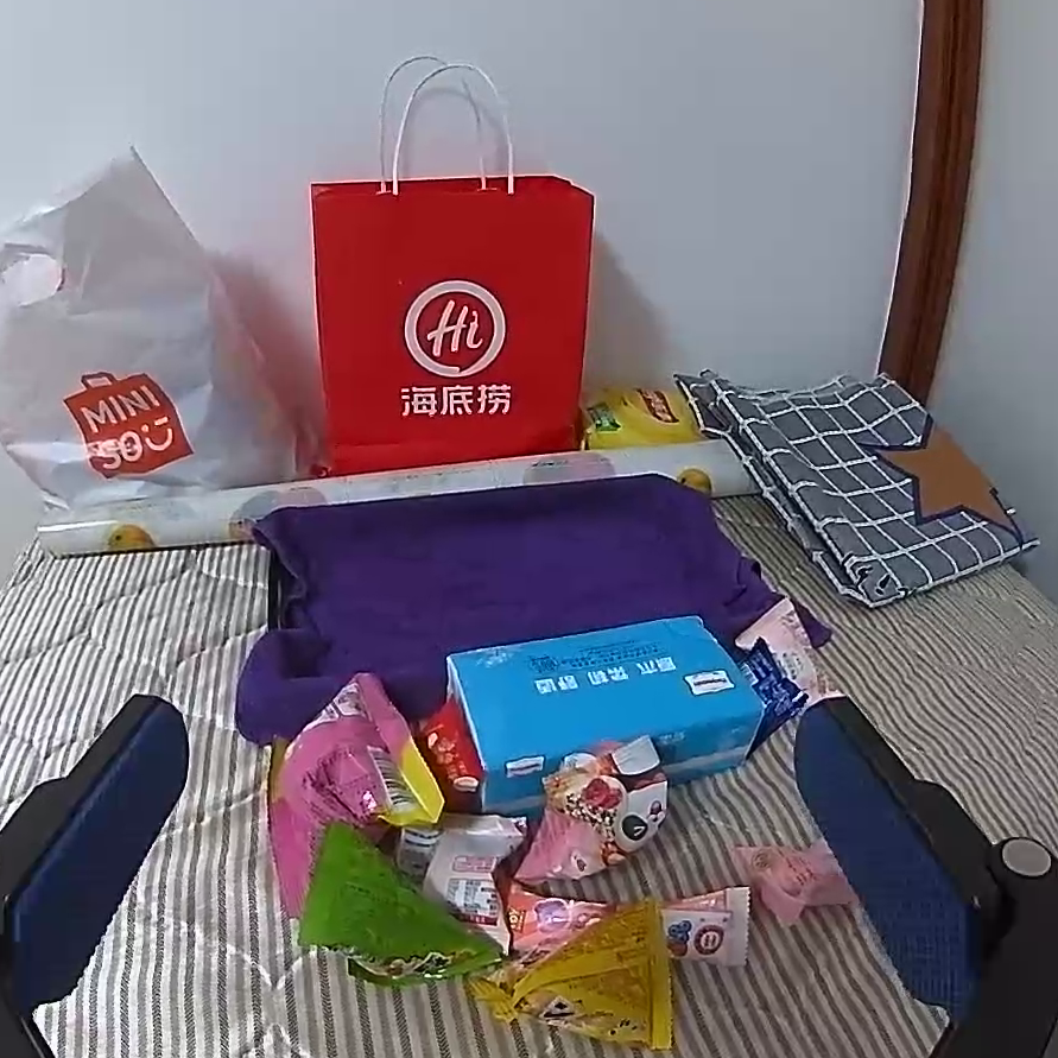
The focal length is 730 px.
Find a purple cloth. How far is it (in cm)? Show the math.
Pixel: (493, 570)
Edges: (267, 627), (754, 559)
Apparent size = √((754 - 267)² + (627 - 559)²) = 492 px
True size ≈ 34.1 cm
Depth = focal length · true size / apparent size = 730 · 34.1 / 492 = 50.6 cm
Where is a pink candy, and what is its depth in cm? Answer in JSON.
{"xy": [791, 873], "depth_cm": 30.7}
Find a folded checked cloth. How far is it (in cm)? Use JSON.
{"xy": [849, 477], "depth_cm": 63.4}
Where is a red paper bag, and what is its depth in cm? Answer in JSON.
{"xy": [454, 323], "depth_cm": 59.6}
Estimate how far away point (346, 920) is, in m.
0.243
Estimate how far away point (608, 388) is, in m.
0.770
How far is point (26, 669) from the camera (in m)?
0.432
